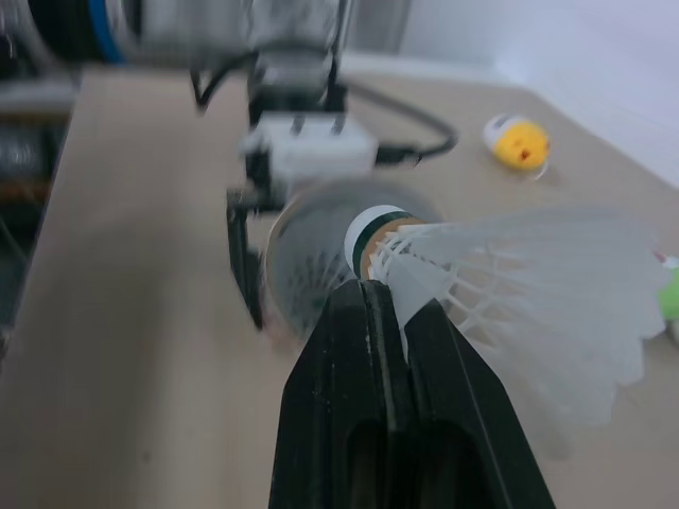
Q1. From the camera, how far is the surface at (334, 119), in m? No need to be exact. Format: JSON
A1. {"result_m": 0.23}

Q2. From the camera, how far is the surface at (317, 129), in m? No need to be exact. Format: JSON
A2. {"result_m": 0.21}

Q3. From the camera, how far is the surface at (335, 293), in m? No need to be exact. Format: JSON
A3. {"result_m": 0.08}

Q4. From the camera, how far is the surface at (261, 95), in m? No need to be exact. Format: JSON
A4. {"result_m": 0.26}

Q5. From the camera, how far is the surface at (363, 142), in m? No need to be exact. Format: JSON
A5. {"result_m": 0.20}

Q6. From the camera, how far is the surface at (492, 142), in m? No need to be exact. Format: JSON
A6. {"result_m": 0.55}

